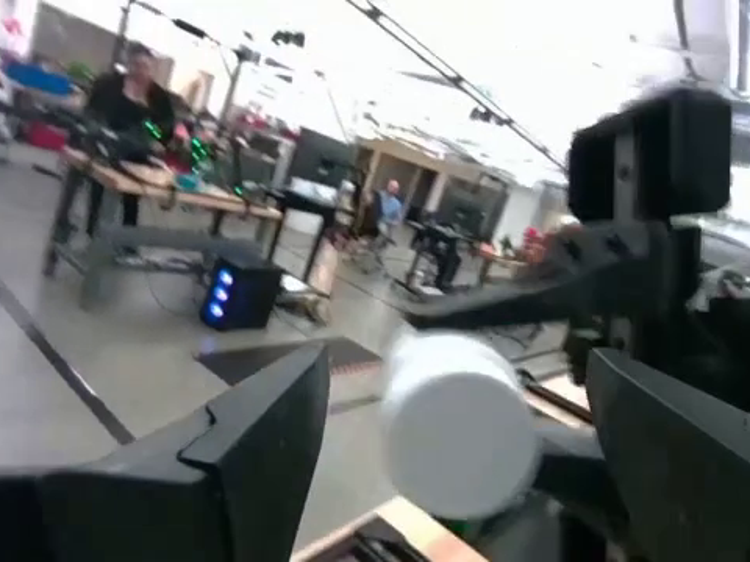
Lining up with the white cap near (x=457, y=414) — what's the left/right and up/down move for the gripper? Measure in m. Tell me briefly. -> 0.001 meters left and 0.017 meters down should do it.
How far in front of the tool tip does the white cap near (x=457, y=414) sit along the gripper's axis, ignoring sideways offset? Measure in m. Tell me briefly. -> 0.010 meters along the approach axis.
